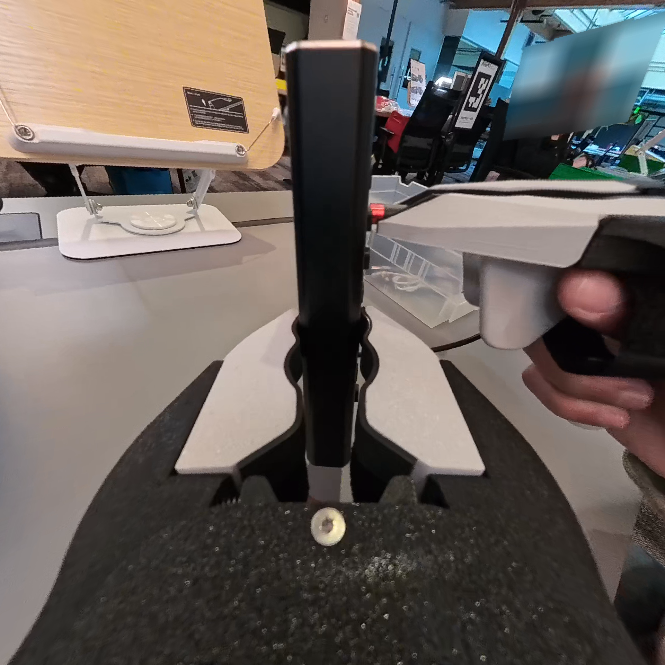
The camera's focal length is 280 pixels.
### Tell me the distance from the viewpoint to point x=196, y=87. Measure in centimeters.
That's 32.2cm.

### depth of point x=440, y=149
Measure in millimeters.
2793mm or so.

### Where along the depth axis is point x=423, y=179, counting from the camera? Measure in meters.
Somewhere near 3.600m.

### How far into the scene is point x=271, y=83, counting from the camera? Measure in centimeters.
I'd say 36.9cm.

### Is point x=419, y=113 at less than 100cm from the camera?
Nope.

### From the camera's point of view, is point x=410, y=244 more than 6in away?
Yep.

